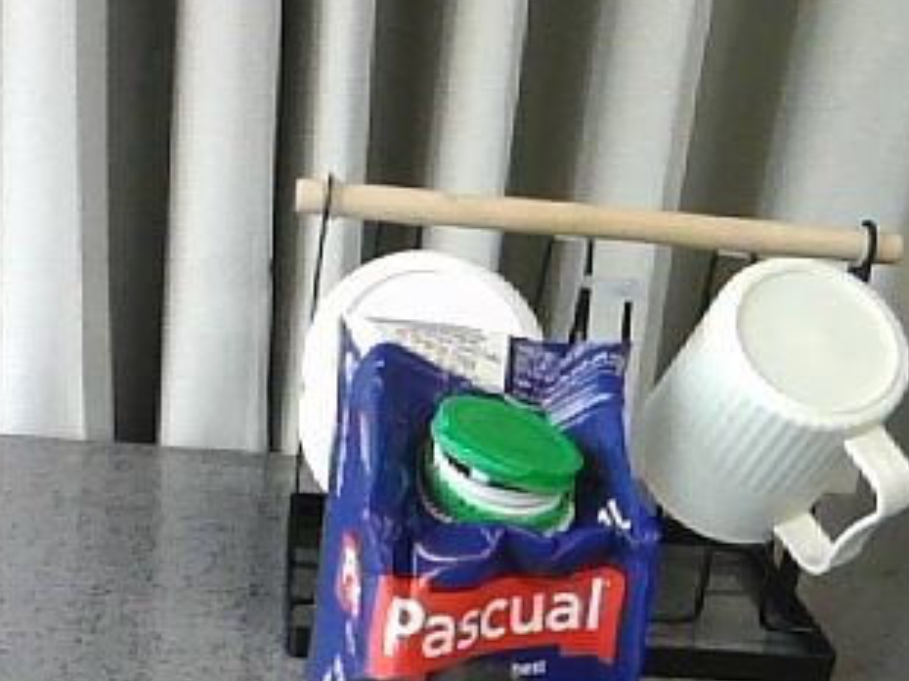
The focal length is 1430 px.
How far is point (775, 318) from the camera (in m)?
0.529
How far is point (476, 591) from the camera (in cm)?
26.8
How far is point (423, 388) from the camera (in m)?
0.293
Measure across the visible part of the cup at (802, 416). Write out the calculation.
Physical span: about 11.5 cm
Edges: (718, 540), (881, 303)
Span in pixels = sqrt((881 - 718)^2 + (540 - 303)^2) = 288 px
